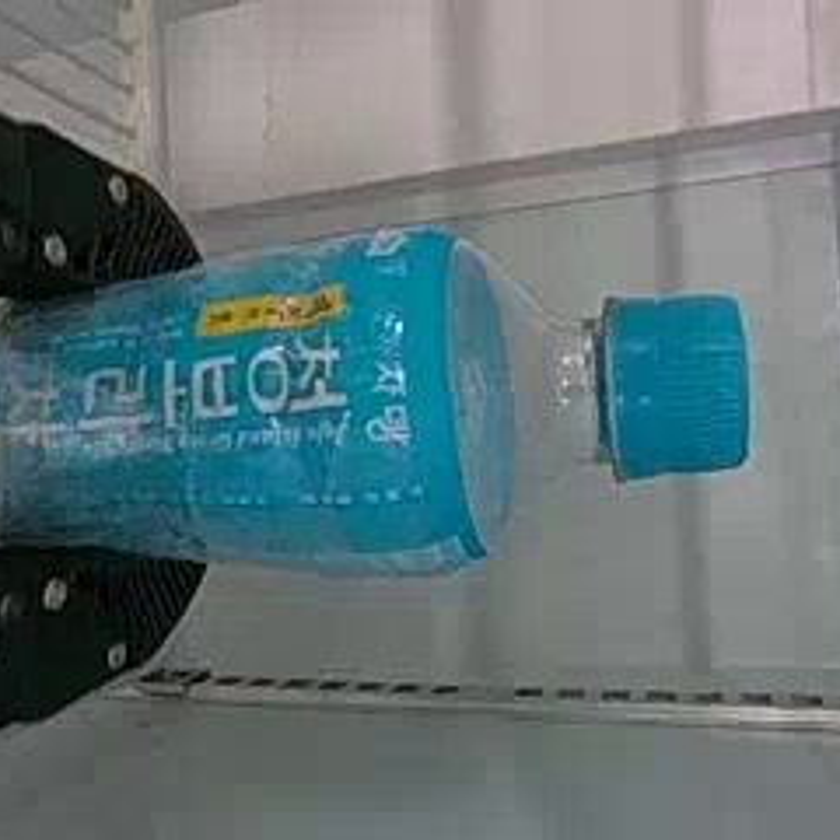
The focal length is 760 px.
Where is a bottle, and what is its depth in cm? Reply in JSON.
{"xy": [306, 407], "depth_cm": 11.9}
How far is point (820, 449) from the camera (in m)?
0.255
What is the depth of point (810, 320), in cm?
25.6
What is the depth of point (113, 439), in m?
0.134
